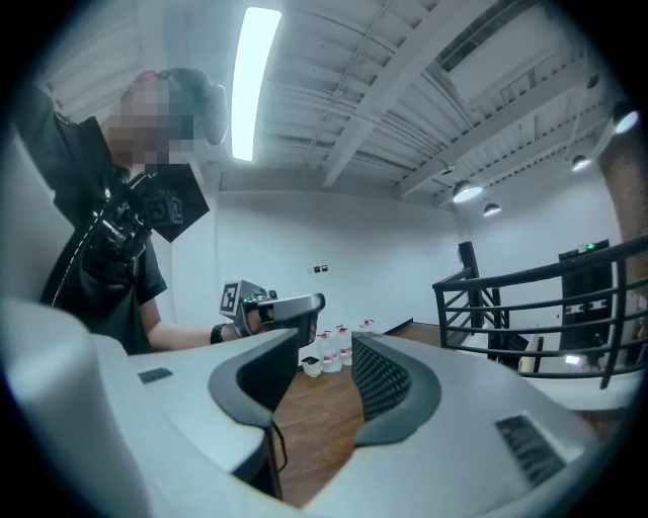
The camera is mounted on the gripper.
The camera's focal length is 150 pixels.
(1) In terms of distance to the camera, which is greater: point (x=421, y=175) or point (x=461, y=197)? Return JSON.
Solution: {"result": "point (x=421, y=175)"}
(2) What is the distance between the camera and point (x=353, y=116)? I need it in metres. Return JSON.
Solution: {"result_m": 1.11}
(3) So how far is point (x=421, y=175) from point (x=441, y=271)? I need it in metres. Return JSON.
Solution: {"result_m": 2.25}
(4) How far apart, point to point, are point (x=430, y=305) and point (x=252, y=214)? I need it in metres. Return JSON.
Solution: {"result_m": 3.71}
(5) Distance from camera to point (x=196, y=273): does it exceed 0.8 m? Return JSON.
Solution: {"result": true}
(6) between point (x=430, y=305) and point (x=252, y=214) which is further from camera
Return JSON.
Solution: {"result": "point (x=430, y=305)"}
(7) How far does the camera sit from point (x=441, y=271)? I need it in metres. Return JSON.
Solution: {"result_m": 3.14}
